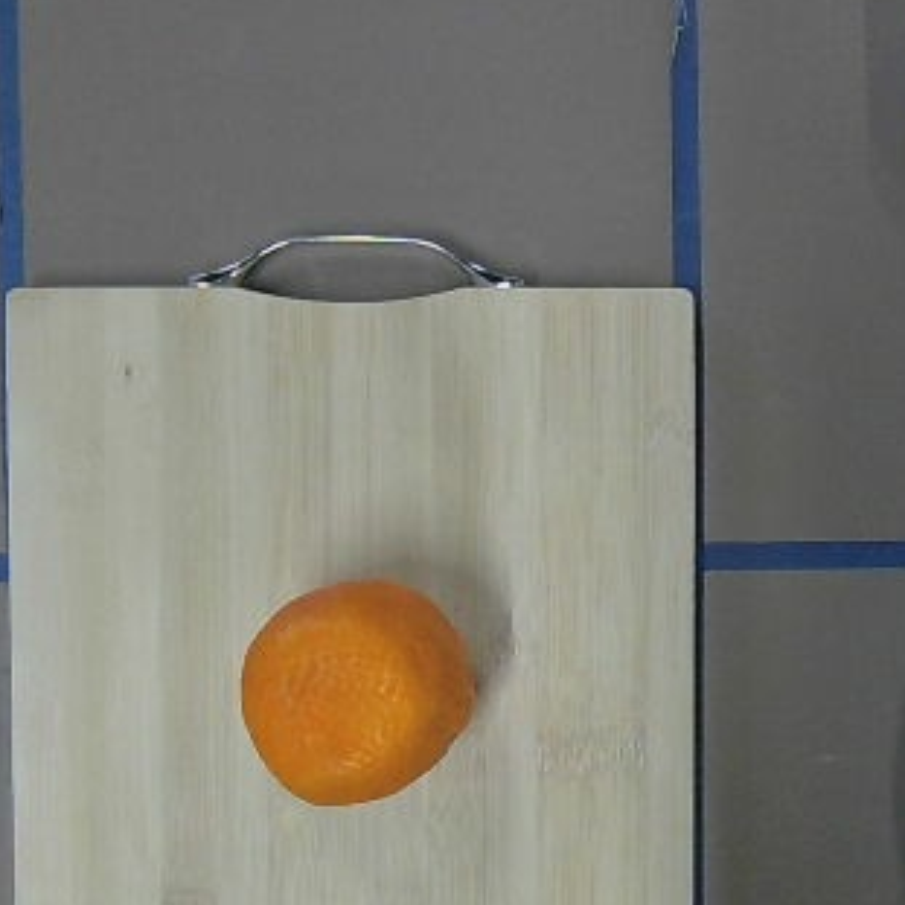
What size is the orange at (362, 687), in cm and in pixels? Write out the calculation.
Actual span ≈ 7.4 cm
Opposite edges: (255, 741), (463, 637)
Span in the image = sqrt((463 - 255)^2 + (741 - 637)^2) = 233 px
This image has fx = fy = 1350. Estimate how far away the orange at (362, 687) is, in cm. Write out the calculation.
Distance = focal length * actual span / span in the image = 1350 * 7.4 / 233 = 42.9 cm
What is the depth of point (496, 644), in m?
0.475
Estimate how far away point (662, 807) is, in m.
0.479
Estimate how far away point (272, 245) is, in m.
0.478
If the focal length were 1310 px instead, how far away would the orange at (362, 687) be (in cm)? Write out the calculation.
Distance = focal length * actual span / span in the image = 1310 * 7.4 / 233 = 41.6 cm
